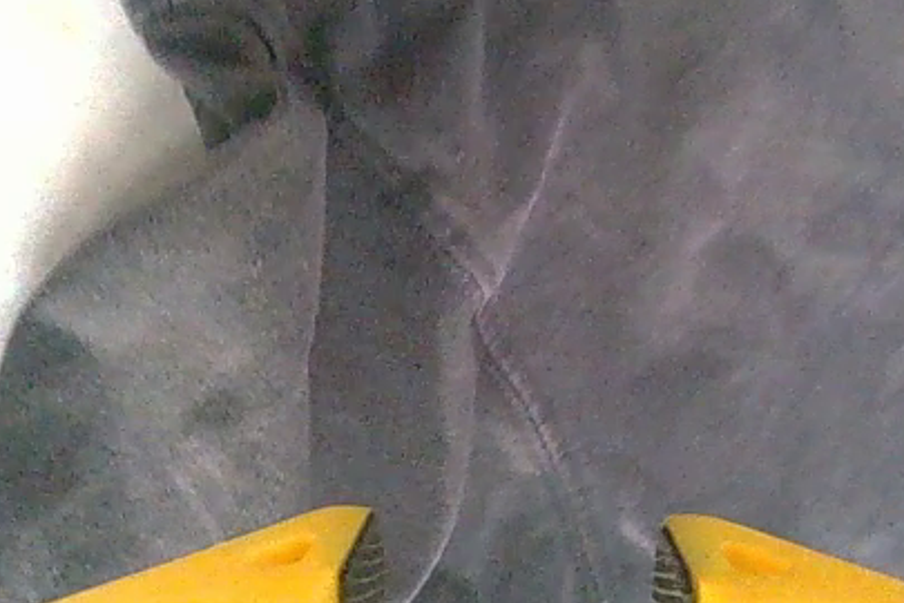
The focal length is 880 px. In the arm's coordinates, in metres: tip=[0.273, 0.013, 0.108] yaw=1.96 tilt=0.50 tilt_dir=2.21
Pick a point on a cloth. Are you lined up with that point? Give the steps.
Cloth: at (713, 92)
Going straight down, the gripper lands at: (302, 277)
Error right in the picture ≈ 0.102 m
Error up in the picture ≈ 0.026 m
Picture right, in the arm's axes = (cos(yaw), sin(yaw)) = (cos(1.96), sin(1.96)) = (-0.379, 0.925)
Picture up, in the arm's axes = (-sin(yaw), cos(yaw)) = (-0.925, -0.379)
Move = error right · picture right + error up · picture up = 0.102 · (-0.379, 0.925) + 0.026 · (-0.925, -0.379) = (-0.063, 0.084) m
Goal = tip + move = (0.273, 0.013) + (-0.063, 0.084) = (0.210, 0.097) m
Length of the move = √((-0.063)² + 0.084²) = 0.105 m
Lined up (within 0.02 m)? 0.105 ≥ 0.02, so no
